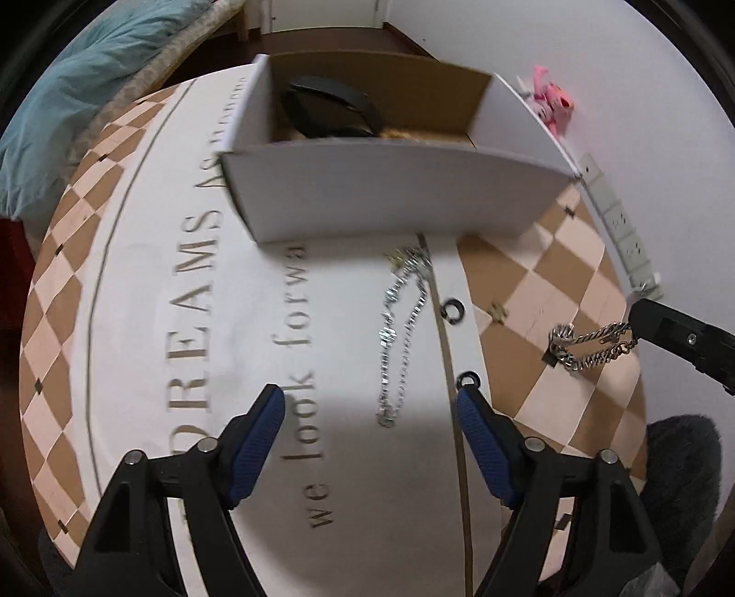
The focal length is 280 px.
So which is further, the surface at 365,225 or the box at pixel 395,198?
the surface at 365,225
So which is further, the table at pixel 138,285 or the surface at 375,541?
the table at pixel 138,285
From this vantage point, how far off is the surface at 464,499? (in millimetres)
120 mm
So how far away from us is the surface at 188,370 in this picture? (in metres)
0.124 m
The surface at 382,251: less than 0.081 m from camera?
nope
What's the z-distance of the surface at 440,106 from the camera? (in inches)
7.1 in
